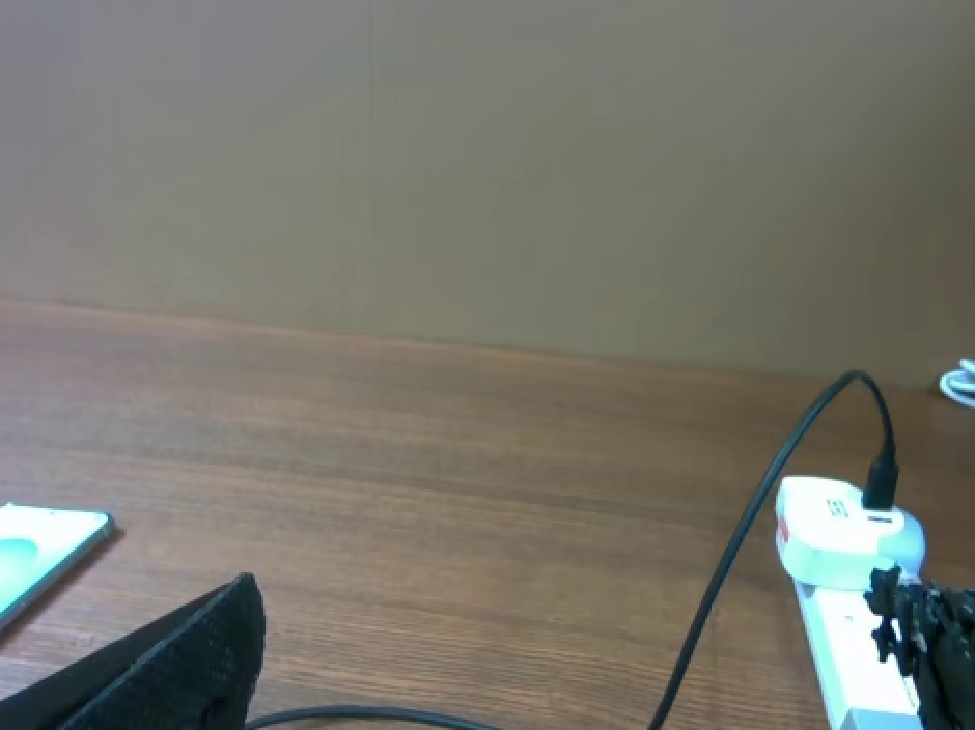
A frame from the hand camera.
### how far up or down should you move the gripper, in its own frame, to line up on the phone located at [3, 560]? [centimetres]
15.2 cm down

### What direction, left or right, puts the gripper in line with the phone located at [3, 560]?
left

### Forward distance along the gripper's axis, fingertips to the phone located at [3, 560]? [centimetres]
18.8 cm

